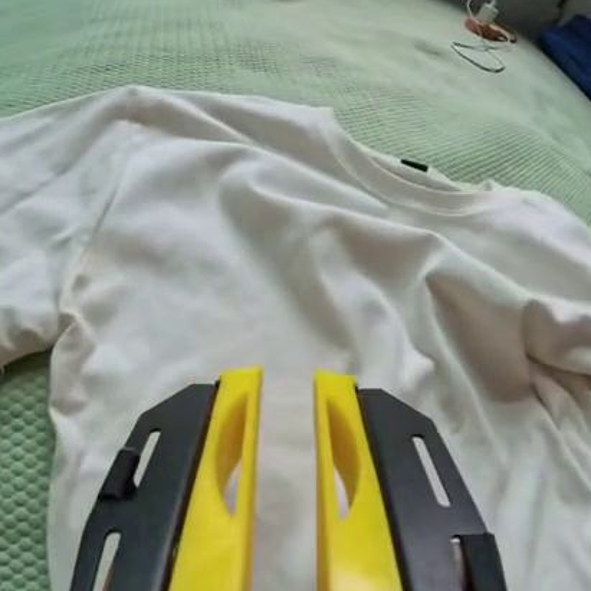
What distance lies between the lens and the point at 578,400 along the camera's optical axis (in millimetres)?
325

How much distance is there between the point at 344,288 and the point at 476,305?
11.1 cm

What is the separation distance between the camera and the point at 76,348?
0.763 ft

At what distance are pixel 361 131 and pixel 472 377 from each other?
0.308 meters

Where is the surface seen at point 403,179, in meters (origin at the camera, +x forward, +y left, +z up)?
(0.401, -0.107, 0.120)

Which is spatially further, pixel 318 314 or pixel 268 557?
pixel 318 314

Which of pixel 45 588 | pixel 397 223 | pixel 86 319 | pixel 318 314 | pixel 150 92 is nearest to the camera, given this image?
pixel 45 588

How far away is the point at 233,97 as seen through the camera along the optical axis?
0.429 m

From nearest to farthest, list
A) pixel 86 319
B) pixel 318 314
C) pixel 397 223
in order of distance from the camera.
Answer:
pixel 86 319
pixel 318 314
pixel 397 223

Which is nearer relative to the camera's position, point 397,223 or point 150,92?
point 397,223

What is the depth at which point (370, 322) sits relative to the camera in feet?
0.986

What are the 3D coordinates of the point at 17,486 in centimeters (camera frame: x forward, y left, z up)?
(18.0, 16.1, -9.9)

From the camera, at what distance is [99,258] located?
272 millimetres

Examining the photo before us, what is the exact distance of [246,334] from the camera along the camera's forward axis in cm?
27.4

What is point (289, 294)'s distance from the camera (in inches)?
11.80

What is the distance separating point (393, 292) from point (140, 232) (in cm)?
20.0

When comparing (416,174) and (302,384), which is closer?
(302,384)

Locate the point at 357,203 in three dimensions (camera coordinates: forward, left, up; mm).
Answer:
(369, -56, 85)

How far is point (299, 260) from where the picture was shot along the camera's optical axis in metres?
0.319

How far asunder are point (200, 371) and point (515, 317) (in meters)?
0.255

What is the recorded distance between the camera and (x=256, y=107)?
0.419 m

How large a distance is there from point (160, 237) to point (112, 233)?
0.117 ft

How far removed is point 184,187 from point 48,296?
0.142 m
